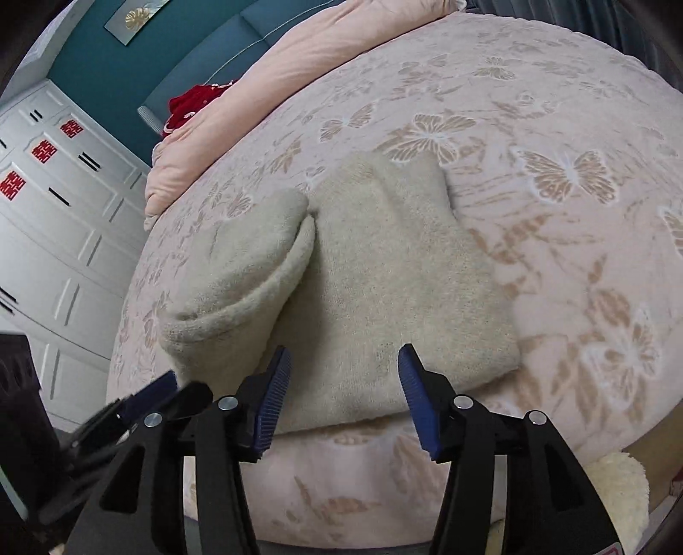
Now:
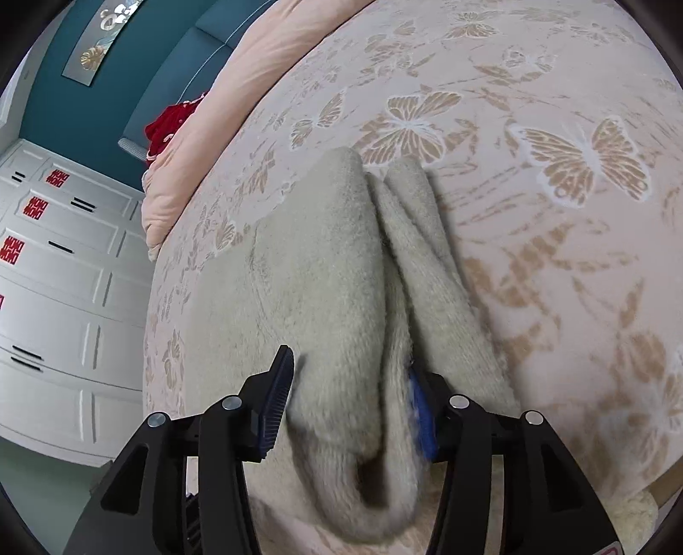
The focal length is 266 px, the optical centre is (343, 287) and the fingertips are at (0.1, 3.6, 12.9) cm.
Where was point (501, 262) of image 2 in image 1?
[495, 233]
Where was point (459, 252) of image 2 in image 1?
[463, 224]
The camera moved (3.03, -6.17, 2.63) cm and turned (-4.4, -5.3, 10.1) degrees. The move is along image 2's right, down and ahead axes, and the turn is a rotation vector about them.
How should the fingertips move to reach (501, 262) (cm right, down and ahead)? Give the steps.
In image 1: (495, 233)
Lens distortion: too large to triangulate
Depth ≈ 13.6 cm
Right of the camera ≈ 9.3 cm
Down from the camera ≈ -1.5 cm
Offset = (right, down, depth) − fingertips = (9.3, -1.5, 13.6) − (0.1, 3.6, 12.9) = (9.2, -5.1, 0.7) cm
Would the fingertips close on that exact spot? no
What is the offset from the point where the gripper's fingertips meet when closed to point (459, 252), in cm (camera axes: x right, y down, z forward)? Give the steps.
In image 1: (463, 224)
Lens distortion: too large to triangulate
Depth ≈ 15.7 cm
Right of the camera ≈ 7.4 cm
Down from the camera ≈ -2.2 cm
Offset = (right, down, depth) − fingertips = (7.4, -2.2, 15.7) − (0.1, 3.6, 12.9) = (7.3, -5.8, 2.8) cm
Would the fingertips close on that exact spot? no
